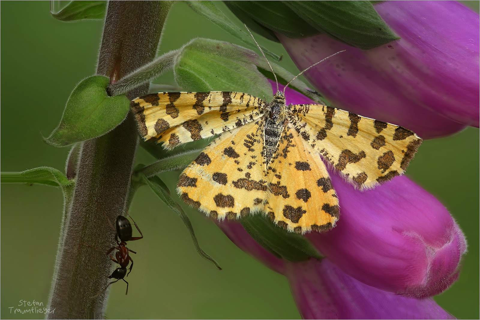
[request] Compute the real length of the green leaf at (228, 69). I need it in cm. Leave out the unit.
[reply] 1.7
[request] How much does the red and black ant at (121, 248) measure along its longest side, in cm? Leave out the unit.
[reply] 1.1
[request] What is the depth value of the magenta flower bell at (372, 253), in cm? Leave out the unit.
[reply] 7.4
